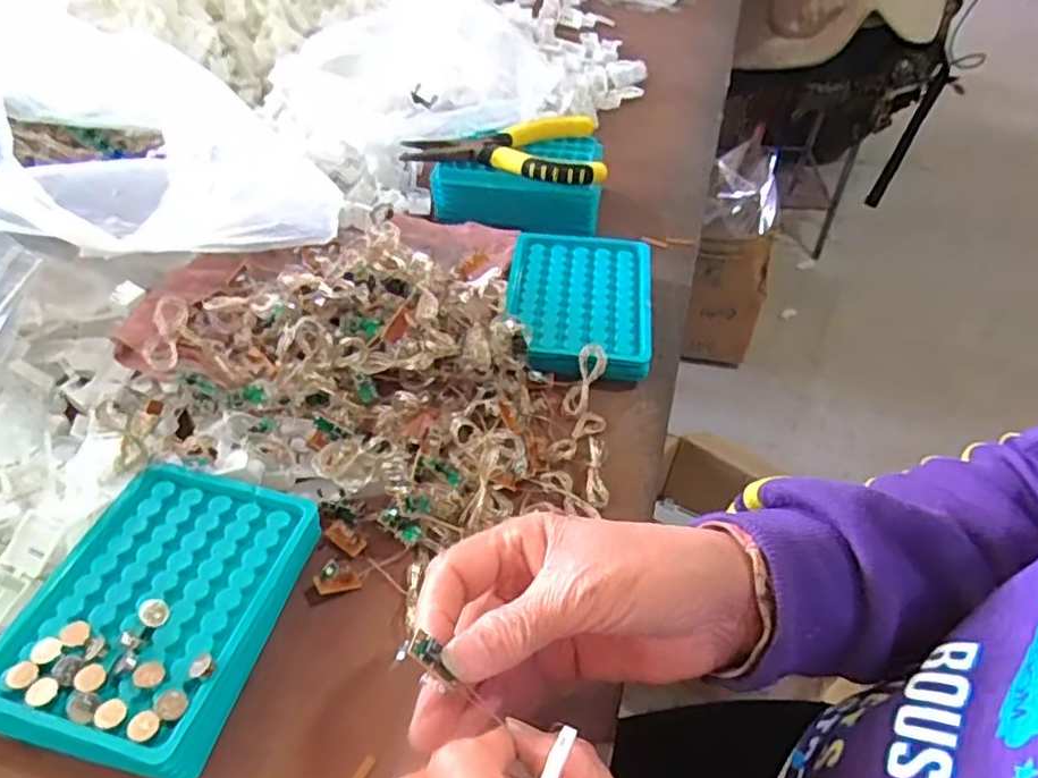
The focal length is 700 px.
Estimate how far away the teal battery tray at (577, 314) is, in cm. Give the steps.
Edge pixels: (574, 236), (574, 376)
Real size across the line of sight ≈ 9.6 cm
Apparent size = 376 − 236 = 140 px
Depth = focal length × real size / apparent size = 700 × 9.6 / 140 = 48.0 cm
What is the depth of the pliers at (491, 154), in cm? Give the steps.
Edge pixels: (403, 161), (602, 161)
Real size across the line of sight ≈ 15.7 cm
Apparent size = 602 − 403 = 199 px
Depth = focal length × real size / apparent size = 700 × 15.7 / 199 = 55.2 cm
